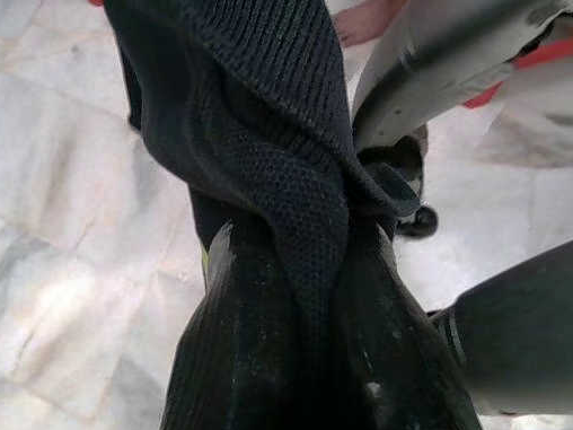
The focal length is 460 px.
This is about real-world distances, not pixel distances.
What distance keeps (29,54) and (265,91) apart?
122.5 centimetres

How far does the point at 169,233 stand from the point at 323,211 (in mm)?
864

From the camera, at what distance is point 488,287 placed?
1.051 ft

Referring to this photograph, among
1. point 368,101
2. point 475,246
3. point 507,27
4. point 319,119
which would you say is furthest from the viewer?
point 475,246

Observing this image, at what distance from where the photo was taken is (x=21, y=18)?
1090mm

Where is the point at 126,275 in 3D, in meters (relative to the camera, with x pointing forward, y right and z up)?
(0.883, -0.313, -0.119)

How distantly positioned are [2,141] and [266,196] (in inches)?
45.27

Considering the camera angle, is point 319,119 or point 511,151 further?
point 511,151

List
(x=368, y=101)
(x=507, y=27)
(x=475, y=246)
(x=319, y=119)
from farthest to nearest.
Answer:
(x=475, y=246) > (x=368, y=101) > (x=507, y=27) > (x=319, y=119)

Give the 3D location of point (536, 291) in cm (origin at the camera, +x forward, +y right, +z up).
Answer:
(28.1, 14.8, -4.5)

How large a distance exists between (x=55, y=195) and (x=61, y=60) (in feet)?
1.111

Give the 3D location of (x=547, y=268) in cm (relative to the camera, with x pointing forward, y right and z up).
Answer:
(28.2, 15.5, -3.2)

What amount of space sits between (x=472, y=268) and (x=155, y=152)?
31.51 inches

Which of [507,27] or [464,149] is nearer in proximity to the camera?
[507,27]

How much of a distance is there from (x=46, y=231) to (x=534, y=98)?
101.5cm

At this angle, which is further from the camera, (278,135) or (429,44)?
(429,44)

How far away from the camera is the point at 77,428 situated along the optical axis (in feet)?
2.684

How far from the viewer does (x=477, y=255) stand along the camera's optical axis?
2.719ft

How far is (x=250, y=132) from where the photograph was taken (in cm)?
7.0

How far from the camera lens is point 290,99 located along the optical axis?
0.214 ft

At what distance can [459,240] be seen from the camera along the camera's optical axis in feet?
2.756

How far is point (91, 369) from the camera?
842 mm

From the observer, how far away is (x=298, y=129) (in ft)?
0.221
